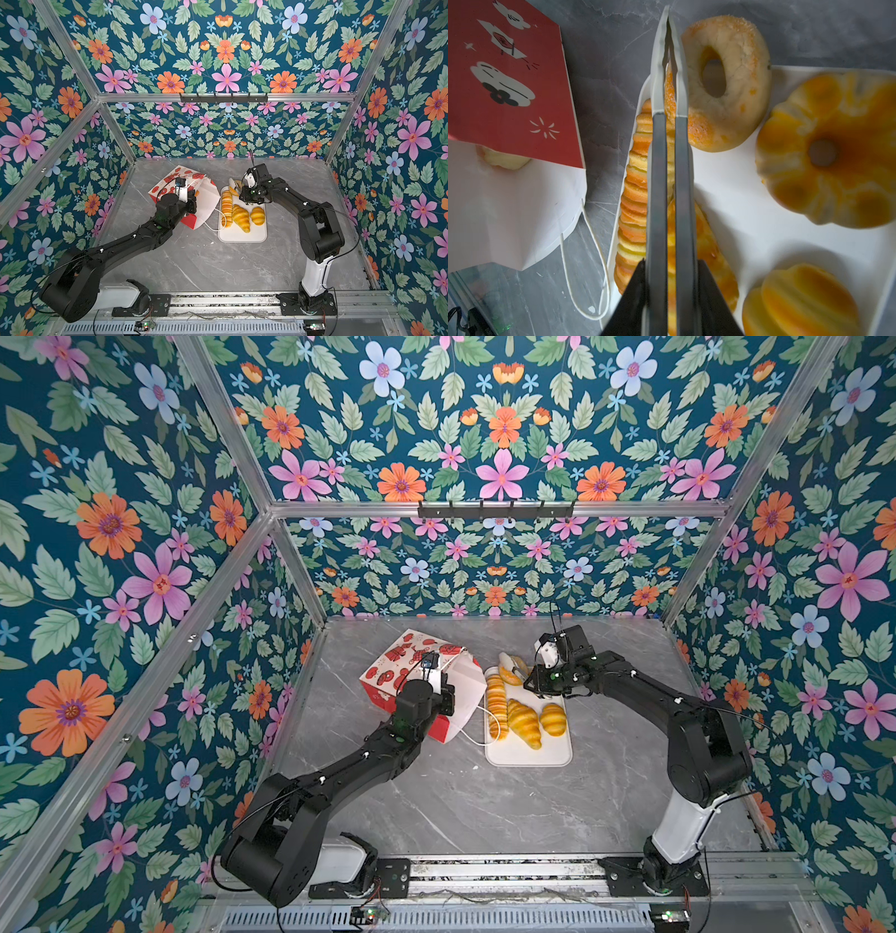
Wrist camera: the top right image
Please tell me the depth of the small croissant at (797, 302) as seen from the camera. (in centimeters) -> Around 12.2 centimeters.
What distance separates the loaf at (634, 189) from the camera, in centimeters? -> It's about 18.2 centimeters away.
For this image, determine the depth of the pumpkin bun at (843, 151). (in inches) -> I'd say 4.8 inches.
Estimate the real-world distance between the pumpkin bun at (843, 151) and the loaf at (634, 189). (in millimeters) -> approx 161 millimeters
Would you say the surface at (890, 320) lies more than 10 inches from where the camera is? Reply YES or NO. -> NO.
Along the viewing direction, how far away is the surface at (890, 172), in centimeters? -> 9.7 centimeters, roughly.
